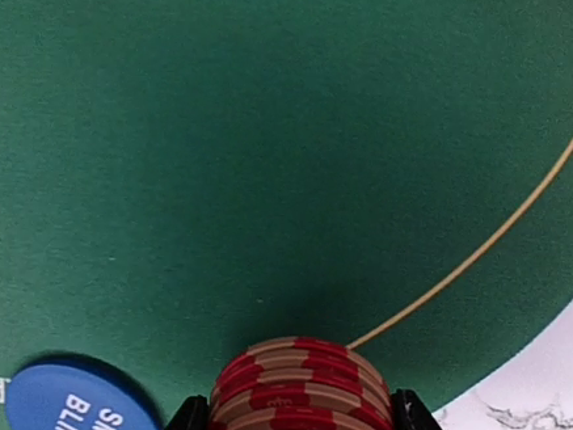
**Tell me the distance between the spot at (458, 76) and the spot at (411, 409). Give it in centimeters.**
About 7.2 centimeters apart.

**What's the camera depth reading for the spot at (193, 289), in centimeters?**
Looks like 10.3 centimeters.

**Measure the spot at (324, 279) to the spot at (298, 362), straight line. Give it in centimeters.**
Roughly 2.4 centimeters.

